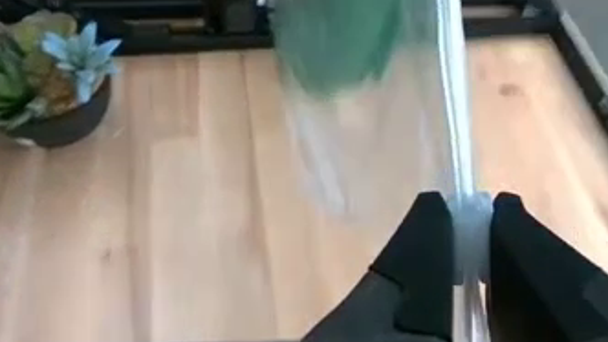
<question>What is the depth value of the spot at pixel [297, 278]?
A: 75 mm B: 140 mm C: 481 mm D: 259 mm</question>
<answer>C: 481 mm</answer>
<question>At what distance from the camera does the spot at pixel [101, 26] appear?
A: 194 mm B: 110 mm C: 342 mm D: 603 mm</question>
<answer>D: 603 mm</answer>
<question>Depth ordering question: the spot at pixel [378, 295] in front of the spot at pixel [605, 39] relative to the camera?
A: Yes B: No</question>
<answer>A: Yes</answer>
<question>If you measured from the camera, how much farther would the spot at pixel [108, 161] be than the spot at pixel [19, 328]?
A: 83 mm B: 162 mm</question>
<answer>A: 83 mm</answer>
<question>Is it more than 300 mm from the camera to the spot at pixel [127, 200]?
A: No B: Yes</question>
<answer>B: Yes</answer>
